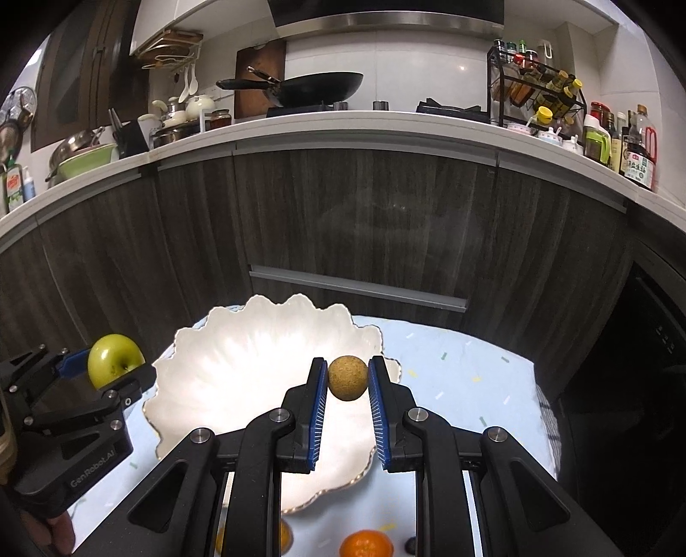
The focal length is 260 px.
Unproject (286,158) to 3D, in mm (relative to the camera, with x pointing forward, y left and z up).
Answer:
(515, 132, 302)

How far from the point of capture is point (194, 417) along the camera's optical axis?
0.25 meters

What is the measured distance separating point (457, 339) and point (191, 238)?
0.79 m

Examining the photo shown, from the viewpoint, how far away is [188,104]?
85.6 centimetres

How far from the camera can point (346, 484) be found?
0.543ft

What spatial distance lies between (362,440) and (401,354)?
15.8 cm

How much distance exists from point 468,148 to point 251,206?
0.51 m

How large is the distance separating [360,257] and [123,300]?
0.76 meters

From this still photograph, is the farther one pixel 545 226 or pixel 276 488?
pixel 545 226

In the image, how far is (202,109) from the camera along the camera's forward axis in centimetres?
82.9

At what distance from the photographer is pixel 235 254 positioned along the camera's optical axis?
0.71m

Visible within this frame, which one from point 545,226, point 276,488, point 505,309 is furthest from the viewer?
point 505,309

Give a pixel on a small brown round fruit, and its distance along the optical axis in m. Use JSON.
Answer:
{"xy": [347, 378], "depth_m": 0.118}

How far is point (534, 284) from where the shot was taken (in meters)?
0.49

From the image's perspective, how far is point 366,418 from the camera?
26.3 cm

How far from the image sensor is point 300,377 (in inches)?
13.14

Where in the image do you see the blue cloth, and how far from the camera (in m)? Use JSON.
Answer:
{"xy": [463, 386], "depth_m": 0.315}

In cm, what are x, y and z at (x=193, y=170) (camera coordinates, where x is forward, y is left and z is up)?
(59.1, 42.9, 35.0)

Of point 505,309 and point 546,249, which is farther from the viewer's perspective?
point 505,309
